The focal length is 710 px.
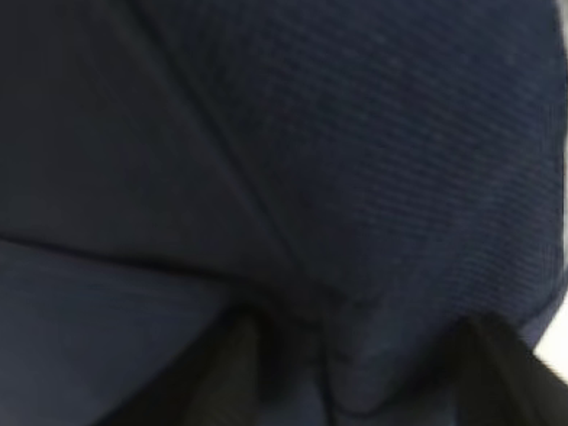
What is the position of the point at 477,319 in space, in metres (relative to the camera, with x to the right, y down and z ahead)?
(0.031, 0.017, 0.112)

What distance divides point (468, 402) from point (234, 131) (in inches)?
2.34

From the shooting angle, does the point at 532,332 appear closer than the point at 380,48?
No

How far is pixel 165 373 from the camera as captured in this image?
0.313 feet

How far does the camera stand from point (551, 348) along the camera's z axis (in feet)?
0.958

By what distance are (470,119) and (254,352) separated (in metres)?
0.050

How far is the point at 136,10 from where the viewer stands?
0.078 m

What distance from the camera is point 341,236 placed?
8.9 centimetres

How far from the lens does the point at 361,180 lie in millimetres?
85

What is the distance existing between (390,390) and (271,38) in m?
0.062

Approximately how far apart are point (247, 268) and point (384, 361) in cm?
2.5

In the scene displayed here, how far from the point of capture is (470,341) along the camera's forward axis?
109 millimetres

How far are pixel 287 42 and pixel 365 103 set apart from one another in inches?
0.44

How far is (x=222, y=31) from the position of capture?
3.05 inches

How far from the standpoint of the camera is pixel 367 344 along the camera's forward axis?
4.02 inches

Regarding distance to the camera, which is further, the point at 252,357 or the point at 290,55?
the point at 252,357

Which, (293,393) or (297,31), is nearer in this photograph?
(297,31)

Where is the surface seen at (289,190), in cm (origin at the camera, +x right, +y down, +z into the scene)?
(0.1, -0.3, 8.5)

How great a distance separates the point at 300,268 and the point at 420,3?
0.122 feet

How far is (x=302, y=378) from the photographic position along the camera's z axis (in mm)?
114

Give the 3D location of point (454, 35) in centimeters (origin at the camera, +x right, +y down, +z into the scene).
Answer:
(2.0, -2.1, 8.3)
